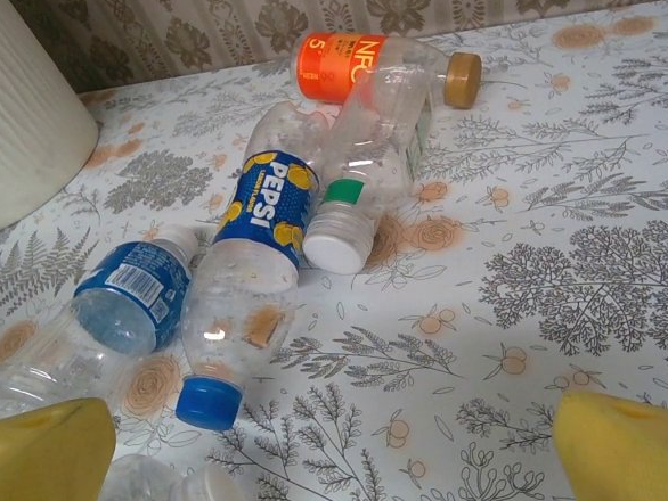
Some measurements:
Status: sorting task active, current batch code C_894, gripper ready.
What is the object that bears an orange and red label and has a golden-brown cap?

It is a plastic bottle.

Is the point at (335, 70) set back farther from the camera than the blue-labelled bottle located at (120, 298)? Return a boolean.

True

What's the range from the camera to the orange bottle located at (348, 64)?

0.361 metres

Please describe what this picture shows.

The picture shows several clear plastic bottles lying on a surface with a floral and leaf pattern, with two yellow gripper tips visible at the lower edges.

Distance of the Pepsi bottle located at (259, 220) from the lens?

0.261 metres

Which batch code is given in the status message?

Batch code C_894

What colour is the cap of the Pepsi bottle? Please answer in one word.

Blue

